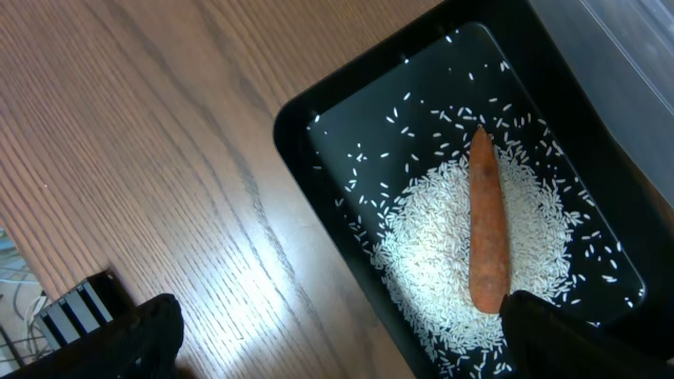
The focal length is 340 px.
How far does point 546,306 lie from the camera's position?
7.9cm

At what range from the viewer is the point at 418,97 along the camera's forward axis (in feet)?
0.84

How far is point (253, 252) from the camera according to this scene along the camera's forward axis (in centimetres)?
27.7

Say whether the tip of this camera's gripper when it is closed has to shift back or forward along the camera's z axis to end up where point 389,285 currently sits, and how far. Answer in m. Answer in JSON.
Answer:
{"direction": "forward", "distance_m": 0.168}

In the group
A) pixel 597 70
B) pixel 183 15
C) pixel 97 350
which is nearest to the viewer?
pixel 97 350

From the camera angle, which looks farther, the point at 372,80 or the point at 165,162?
the point at 165,162

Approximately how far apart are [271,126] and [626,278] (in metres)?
0.29

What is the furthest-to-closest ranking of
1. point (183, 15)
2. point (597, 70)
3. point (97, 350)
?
1. point (183, 15)
2. point (597, 70)
3. point (97, 350)

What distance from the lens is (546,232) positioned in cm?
25.2

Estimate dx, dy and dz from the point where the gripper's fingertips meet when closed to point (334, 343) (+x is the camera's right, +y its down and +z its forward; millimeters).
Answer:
(-3, 90, 180)

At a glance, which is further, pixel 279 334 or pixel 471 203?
pixel 279 334

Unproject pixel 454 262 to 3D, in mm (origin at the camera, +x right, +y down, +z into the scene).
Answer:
(86, 54, 256)

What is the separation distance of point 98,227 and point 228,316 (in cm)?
13.4

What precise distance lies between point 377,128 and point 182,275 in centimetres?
19.9

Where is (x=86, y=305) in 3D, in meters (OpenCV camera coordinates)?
(-0.204, 0.093, 0.273)

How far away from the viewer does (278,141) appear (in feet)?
0.79

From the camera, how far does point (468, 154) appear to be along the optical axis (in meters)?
0.25

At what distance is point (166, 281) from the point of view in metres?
0.28

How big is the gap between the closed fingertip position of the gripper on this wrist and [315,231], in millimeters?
176

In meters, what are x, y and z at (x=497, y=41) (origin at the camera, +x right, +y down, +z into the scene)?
(0.116, -0.109, 0.248)

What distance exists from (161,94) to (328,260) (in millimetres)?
191

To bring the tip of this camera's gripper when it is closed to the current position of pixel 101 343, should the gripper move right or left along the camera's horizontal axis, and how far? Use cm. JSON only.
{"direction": "left", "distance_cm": 4.7}

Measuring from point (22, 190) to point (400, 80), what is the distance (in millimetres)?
333

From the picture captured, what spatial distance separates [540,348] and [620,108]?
24.9 cm

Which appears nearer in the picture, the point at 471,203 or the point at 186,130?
the point at 471,203

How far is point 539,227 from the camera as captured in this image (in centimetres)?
25.2

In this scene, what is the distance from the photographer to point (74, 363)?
0.06m
